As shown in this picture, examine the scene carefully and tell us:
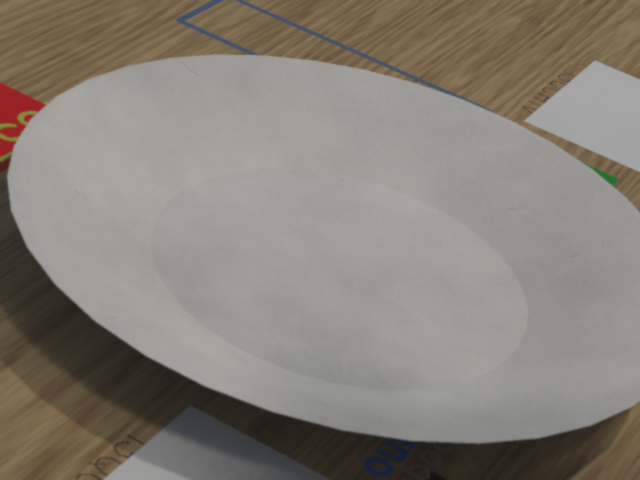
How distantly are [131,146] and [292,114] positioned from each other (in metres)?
0.059

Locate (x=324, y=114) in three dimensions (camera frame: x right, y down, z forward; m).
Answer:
(0.001, -0.038, 0.541)

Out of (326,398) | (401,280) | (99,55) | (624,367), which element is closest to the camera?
(326,398)

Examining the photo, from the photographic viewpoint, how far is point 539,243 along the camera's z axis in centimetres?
51.2

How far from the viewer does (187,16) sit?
609mm

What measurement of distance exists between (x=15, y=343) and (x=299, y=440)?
7.3 centimetres

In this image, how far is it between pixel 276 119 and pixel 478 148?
0.205 ft

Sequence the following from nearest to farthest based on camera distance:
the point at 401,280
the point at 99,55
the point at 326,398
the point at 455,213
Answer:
the point at 326,398 < the point at 401,280 < the point at 455,213 < the point at 99,55

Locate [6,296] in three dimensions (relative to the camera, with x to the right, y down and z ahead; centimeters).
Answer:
(-7.9, 1.4, 44.7)

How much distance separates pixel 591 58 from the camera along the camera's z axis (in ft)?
2.148

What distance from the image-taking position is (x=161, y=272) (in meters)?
0.464

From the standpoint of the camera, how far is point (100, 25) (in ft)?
1.929

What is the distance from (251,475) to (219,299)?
0.213ft

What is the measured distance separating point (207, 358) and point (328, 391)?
0.031 m

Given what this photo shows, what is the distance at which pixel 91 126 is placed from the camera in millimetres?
496

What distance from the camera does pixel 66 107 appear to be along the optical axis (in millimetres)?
495

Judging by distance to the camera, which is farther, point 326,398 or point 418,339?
point 418,339

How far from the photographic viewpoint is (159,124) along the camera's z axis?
0.513 metres

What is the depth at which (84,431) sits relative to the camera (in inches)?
16.10

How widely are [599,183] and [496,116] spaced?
42 millimetres

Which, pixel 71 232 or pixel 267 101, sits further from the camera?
pixel 267 101

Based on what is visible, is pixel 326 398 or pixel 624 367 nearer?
pixel 326 398

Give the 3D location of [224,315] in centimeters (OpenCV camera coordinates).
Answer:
(-2.5, 1.9, 45.4)
